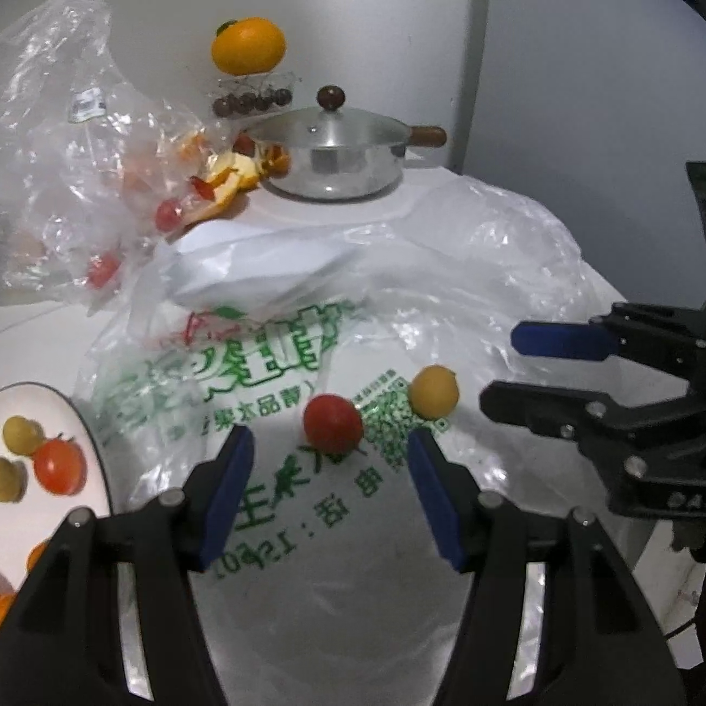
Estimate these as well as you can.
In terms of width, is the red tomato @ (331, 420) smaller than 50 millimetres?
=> Yes
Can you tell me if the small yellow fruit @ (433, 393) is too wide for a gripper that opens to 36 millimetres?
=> No
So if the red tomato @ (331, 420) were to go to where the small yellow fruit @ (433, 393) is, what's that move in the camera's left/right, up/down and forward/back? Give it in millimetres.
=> 48 millimetres right, 10 millimetres up, 10 millimetres forward
